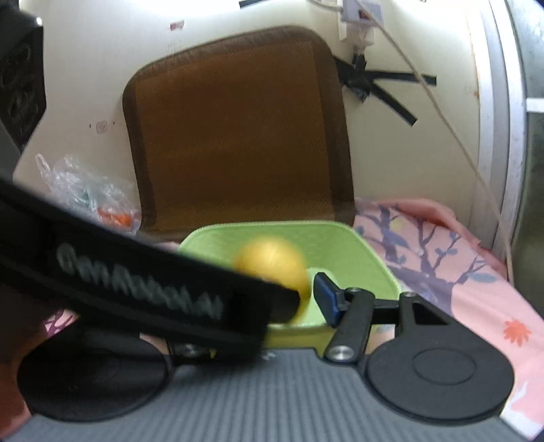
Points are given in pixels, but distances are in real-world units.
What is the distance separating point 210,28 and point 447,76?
423 mm

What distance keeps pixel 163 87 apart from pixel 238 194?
233 mm

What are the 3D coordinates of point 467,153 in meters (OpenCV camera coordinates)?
(0.368, -0.117, 0.342)

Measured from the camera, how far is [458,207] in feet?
1.232

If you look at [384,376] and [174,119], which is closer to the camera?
[384,376]

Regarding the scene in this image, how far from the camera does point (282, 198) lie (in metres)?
0.400

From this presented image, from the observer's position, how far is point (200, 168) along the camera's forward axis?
410 mm

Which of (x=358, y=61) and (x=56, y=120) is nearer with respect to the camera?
(x=358, y=61)

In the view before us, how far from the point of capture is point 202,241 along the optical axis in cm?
26.8

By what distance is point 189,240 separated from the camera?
0.247 m

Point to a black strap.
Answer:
[136,282]

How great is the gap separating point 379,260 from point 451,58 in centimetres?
41.2

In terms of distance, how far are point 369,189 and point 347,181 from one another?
0.153ft

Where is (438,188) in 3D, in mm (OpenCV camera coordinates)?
(308, -52, 373)

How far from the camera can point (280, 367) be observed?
0.170ft

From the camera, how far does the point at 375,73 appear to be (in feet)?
1.082

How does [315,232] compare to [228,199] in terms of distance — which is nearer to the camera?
[315,232]

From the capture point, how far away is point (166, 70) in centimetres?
36.4
